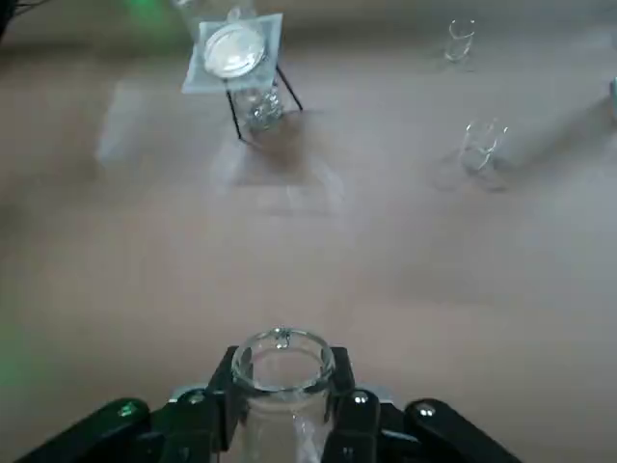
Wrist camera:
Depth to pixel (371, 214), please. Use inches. Roughly 20.9 in.
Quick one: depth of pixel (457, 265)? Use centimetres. Somewhere near 48.8 cm.
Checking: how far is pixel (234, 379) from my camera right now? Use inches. Estimated at 4.8 in.
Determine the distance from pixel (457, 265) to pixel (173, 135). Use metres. About 0.502 m apart.
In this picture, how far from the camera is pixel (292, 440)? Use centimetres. I'd say 12.3 cm.
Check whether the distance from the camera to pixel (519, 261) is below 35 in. Yes.
